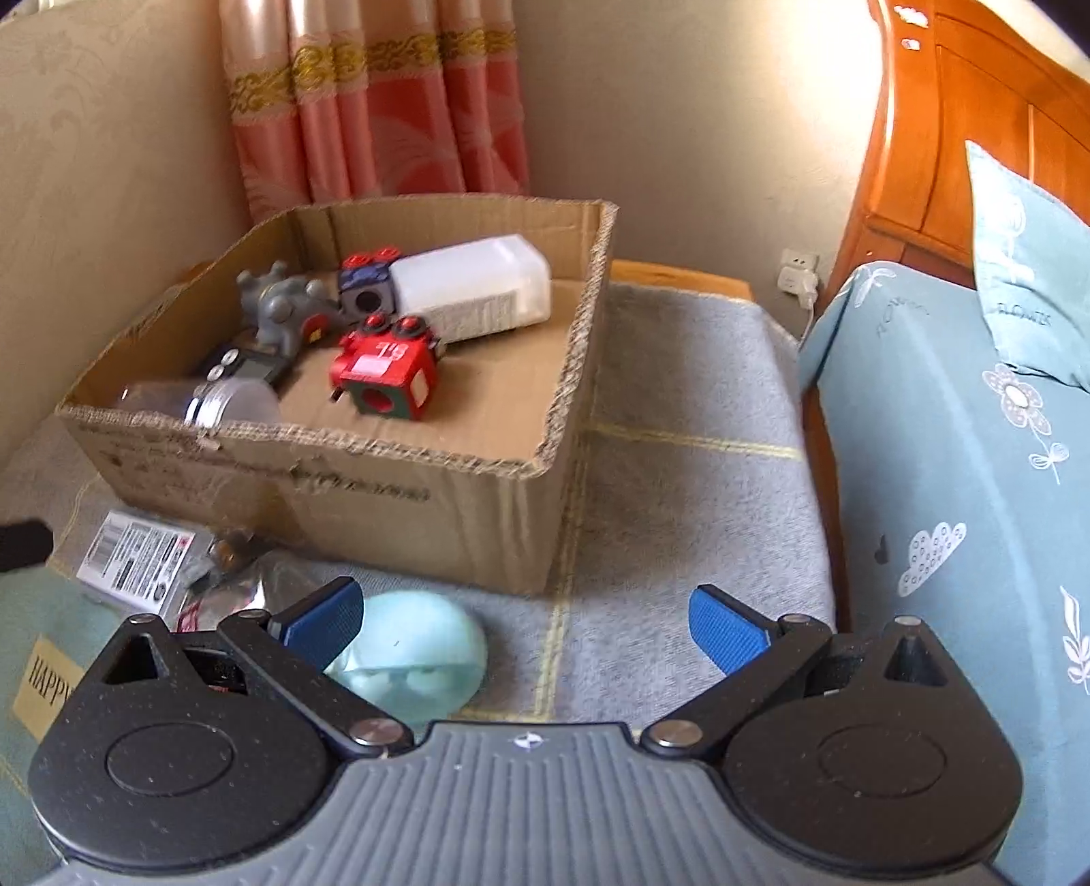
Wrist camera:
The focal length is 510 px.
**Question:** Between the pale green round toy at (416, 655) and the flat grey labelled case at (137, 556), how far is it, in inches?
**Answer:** 6.4 inches

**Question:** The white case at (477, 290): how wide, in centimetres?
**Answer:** 8.7 centimetres

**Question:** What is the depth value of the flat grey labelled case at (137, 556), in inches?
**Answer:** 7.8 inches

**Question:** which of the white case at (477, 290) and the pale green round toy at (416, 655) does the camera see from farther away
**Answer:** The white case

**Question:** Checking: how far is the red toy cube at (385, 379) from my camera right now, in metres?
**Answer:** 0.223 metres

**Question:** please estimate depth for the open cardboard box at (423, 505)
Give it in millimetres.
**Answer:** 158 millimetres

